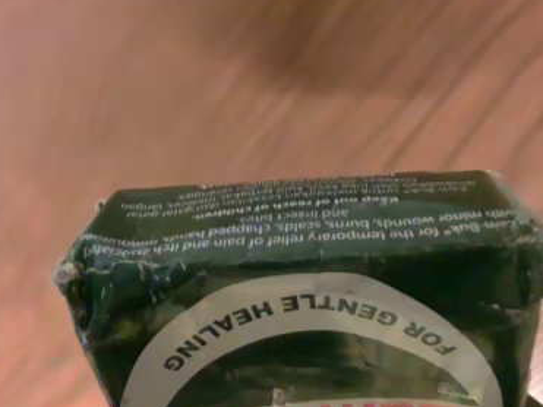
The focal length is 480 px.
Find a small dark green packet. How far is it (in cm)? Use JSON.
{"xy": [306, 311], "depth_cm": 5.5}
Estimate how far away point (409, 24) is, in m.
0.190
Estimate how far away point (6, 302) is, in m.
0.242
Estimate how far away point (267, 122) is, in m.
0.206
